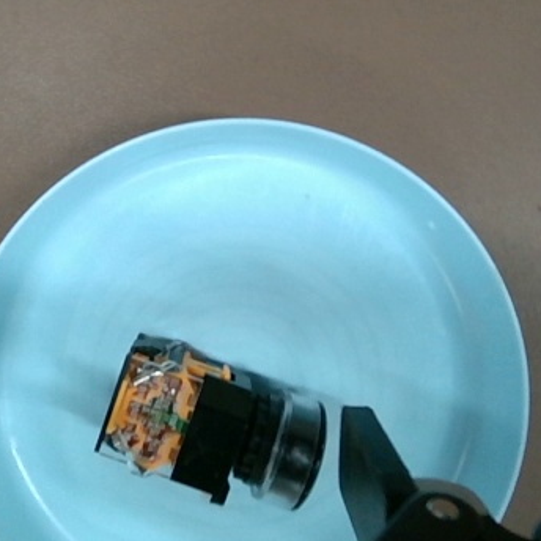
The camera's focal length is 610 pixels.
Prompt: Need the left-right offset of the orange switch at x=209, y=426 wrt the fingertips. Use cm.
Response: My estimate is 1.4 cm right.

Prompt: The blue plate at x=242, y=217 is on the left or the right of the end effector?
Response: Right.

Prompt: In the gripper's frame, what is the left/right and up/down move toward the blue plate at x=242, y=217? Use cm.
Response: It's 2.5 cm right and 5.5 cm up.

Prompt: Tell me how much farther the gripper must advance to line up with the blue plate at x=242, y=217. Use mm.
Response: I'd say 47 mm.

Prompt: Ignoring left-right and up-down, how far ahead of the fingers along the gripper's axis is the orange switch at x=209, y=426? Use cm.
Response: Roughly 2.0 cm.

